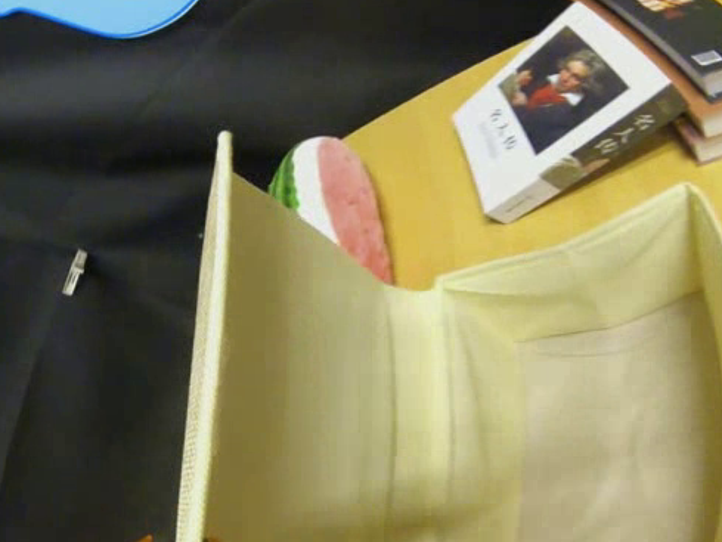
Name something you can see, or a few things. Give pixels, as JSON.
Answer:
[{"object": "box lid", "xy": [310, 387]}]

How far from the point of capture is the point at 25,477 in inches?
24.55

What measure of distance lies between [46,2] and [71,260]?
62.9 cm

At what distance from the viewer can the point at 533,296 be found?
1.150ft

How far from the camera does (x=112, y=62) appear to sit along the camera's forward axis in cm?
65.9

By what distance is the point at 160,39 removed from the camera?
25.71 inches

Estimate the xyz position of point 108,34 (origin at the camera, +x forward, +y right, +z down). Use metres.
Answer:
(0.619, -0.348, -0.457)

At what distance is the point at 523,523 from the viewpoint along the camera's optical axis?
1.163 ft

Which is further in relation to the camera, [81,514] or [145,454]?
[145,454]

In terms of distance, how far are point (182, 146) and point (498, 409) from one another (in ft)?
2.405

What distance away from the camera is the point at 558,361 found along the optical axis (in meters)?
0.410

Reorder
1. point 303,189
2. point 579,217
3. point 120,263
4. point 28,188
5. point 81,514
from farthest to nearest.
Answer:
point 120,263
point 28,188
point 81,514
point 303,189
point 579,217

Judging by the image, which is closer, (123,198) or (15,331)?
(15,331)

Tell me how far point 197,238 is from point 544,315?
2.631 ft

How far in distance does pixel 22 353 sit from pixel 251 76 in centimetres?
71.9

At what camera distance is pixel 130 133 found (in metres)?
0.772

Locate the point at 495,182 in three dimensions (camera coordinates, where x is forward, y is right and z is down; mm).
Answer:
(525, 156, -114)

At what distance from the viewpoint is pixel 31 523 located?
23.12 inches
